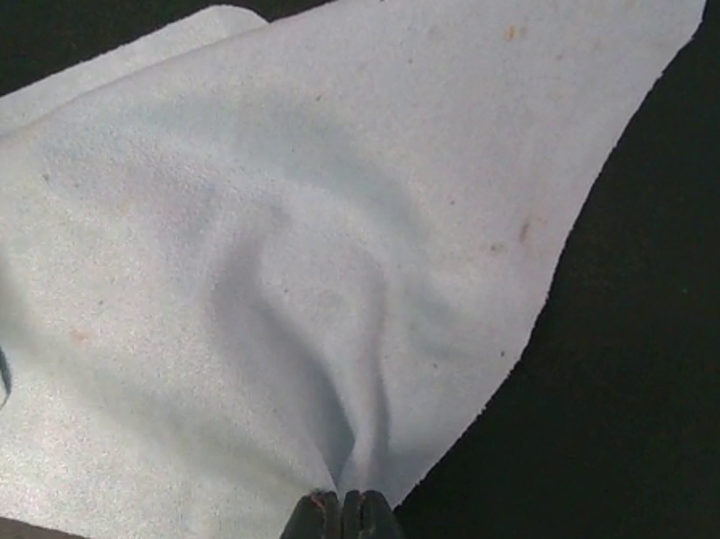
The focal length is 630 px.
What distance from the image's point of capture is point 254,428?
0.315 feet

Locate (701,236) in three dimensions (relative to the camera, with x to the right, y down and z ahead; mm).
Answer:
(49, -5, 94)

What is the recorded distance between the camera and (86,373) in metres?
0.100

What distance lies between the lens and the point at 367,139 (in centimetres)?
9.6

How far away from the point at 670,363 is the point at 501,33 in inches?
2.13

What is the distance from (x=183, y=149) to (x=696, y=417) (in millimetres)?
86

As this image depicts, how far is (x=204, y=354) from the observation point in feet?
0.316

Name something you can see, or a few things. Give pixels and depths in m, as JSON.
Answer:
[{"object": "cloth", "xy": [265, 259], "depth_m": 0.098}]

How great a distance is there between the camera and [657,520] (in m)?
0.093

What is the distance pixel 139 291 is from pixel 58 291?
0.014 m

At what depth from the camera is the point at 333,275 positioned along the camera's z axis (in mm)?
97

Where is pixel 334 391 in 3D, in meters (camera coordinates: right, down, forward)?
(-0.004, 0.019, 0.097)

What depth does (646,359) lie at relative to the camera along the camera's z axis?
9.4 cm

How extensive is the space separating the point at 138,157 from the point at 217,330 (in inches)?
1.16

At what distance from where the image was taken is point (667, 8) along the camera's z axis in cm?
9.4
